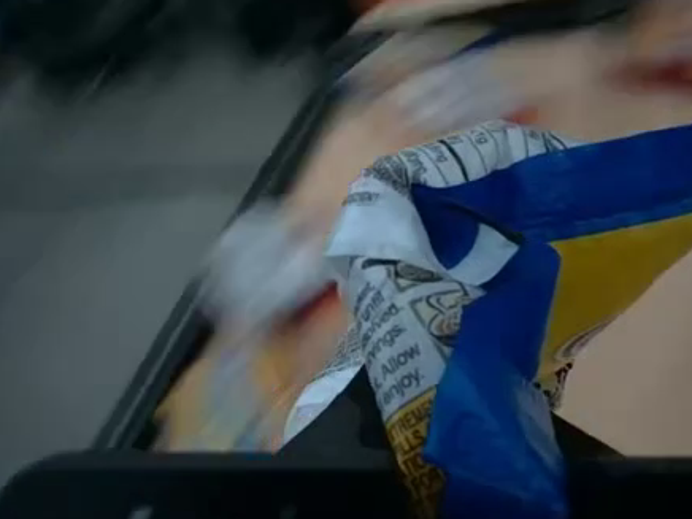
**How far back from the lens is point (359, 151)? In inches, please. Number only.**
22.7

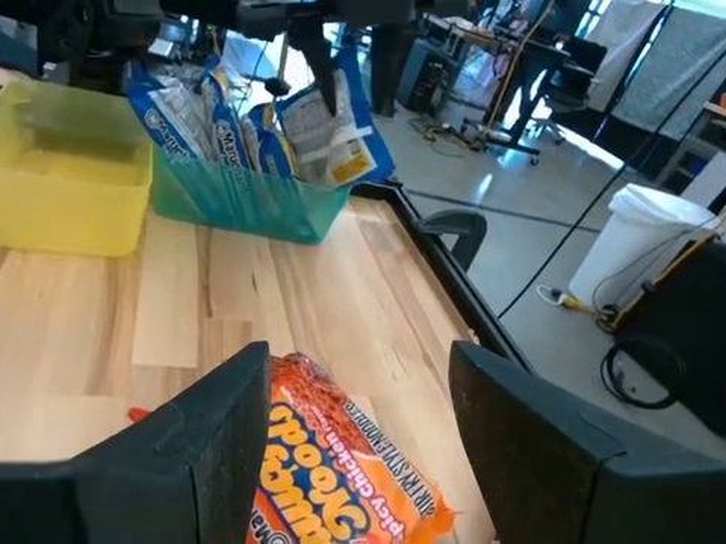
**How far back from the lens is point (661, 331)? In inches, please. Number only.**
82.3

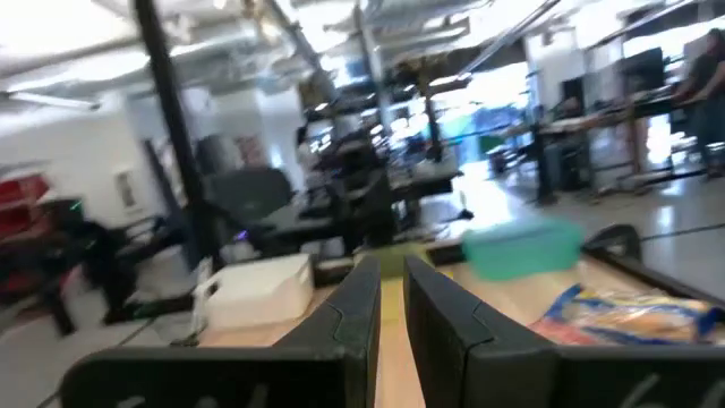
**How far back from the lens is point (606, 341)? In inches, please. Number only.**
14.4

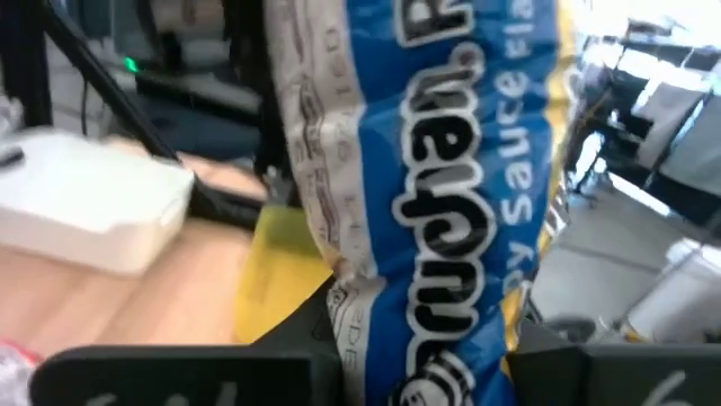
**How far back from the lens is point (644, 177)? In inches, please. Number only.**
170.5

